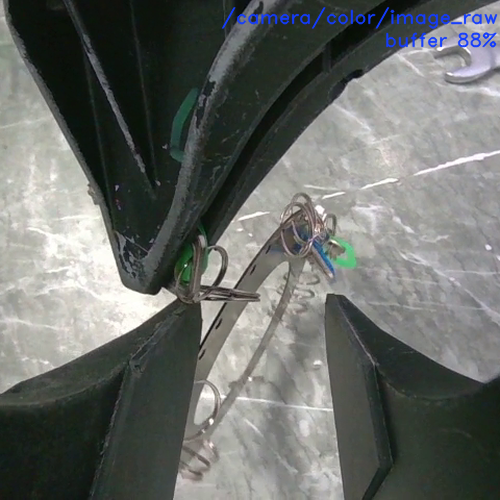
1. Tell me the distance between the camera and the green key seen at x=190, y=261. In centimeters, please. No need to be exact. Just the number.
12
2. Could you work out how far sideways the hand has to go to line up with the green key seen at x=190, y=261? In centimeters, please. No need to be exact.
left 2
